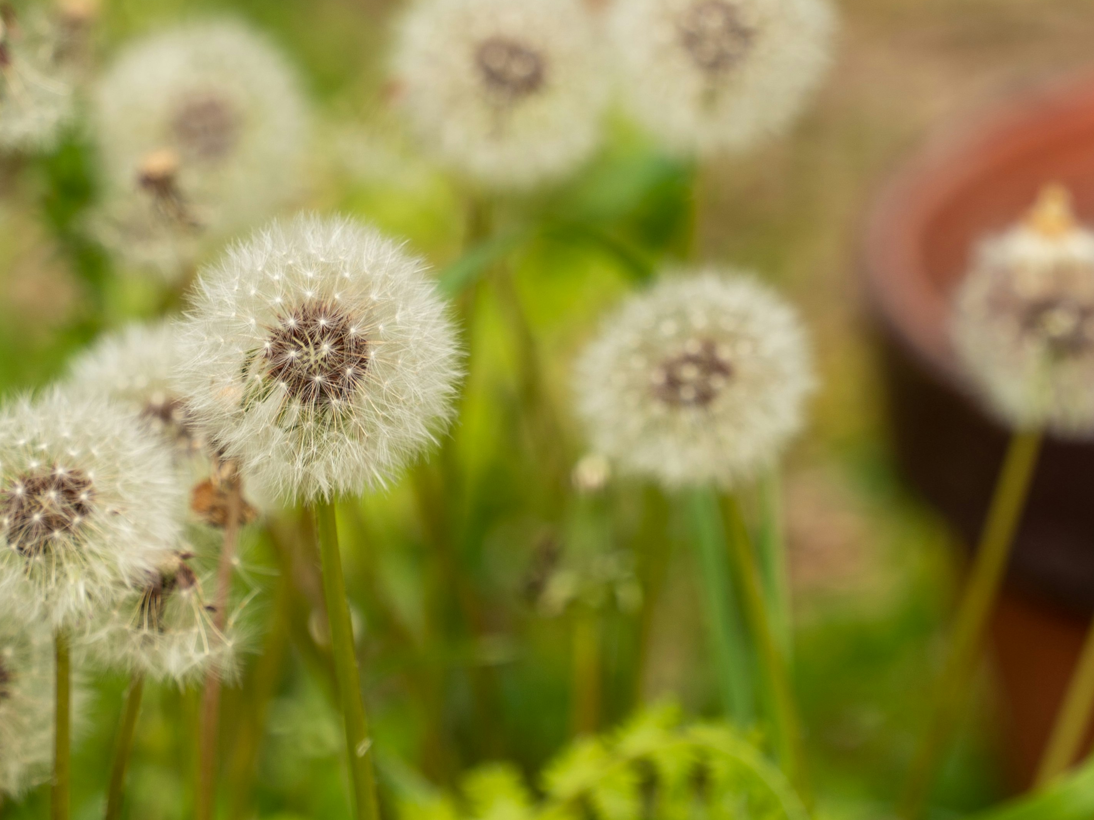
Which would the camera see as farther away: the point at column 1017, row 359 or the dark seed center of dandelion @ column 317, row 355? I think the point at column 1017, row 359.
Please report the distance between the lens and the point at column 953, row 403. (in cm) Roughly 69.8 cm from the viewpoint.
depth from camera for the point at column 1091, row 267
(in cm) Its depth is about 58.6 cm.
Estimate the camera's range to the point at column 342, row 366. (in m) About 0.420 m from the camera.
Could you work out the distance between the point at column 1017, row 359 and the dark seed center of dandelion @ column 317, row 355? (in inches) It's about 8.5 in.
